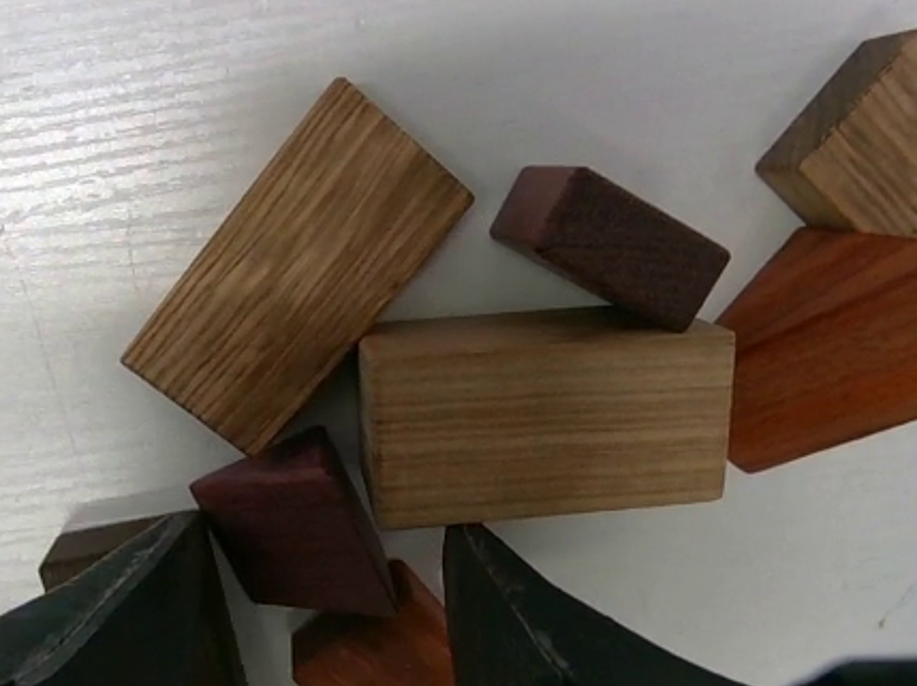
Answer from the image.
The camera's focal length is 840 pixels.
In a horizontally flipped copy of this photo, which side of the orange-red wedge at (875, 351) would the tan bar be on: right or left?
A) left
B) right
B)
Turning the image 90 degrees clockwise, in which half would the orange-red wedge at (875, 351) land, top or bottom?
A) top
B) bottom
B)
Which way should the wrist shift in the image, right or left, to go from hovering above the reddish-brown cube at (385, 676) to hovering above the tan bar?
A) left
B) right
B)
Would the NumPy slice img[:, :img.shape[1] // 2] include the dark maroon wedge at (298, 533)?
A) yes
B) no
A)
